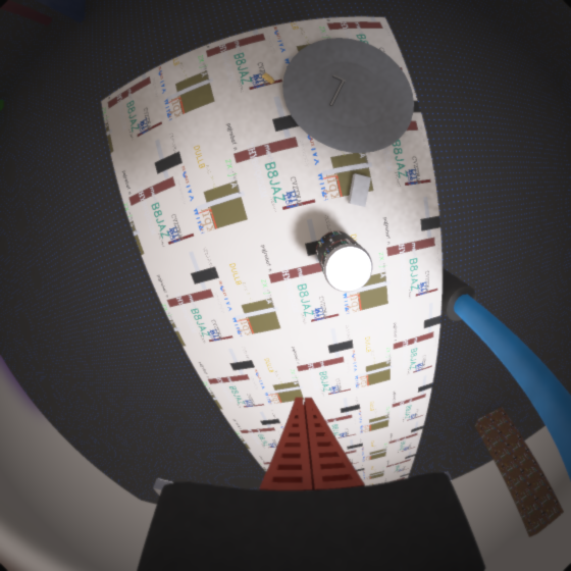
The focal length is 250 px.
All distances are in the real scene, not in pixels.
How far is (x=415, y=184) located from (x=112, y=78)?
155.7 centimetres

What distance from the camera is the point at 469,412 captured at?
67.31 inches

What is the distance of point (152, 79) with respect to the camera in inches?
12.29

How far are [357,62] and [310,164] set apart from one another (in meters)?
0.23

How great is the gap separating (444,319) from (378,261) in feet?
3.88

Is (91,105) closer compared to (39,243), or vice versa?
(91,105)

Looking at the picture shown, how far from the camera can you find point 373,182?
0.40 m

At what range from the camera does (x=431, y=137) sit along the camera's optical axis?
90.8cm

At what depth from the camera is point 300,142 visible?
1.224 feet

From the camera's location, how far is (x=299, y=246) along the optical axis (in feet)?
1.46

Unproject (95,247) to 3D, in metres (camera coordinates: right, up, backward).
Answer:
(-1.122, 0.226, -1.150)

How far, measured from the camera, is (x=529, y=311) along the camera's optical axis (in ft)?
4.19

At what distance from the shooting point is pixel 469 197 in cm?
100.9

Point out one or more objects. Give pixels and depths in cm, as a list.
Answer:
- can (344, 261): 34.1 cm
- plate (360, 101): 33.5 cm
- plug (267, 78): 31.6 cm
- block (359, 190): 38.8 cm

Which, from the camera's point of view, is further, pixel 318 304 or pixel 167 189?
pixel 318 304

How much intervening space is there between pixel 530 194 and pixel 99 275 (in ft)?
9.11

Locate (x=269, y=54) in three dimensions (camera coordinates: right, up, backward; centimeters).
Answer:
(-2.8, 41.0, -30.4)

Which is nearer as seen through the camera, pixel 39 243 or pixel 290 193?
pixel 290 193
